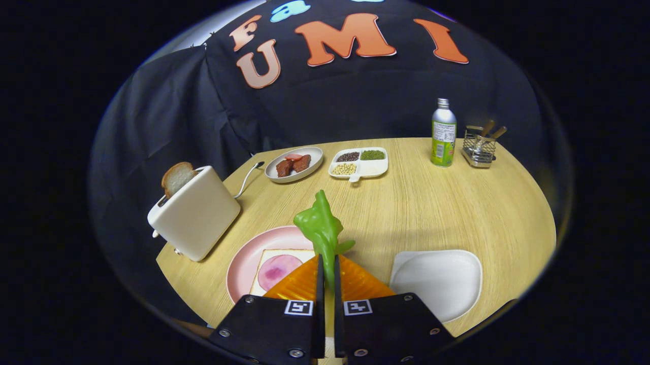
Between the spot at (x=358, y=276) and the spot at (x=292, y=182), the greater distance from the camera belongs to the spot at (x=292, y=182).
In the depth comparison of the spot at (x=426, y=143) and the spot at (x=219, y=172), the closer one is the spot at (x=426, y=143).
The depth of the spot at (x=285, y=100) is 712 mm.
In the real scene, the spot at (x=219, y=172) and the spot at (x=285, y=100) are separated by 676 mm, point to point.
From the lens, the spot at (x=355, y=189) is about 380 mm away.
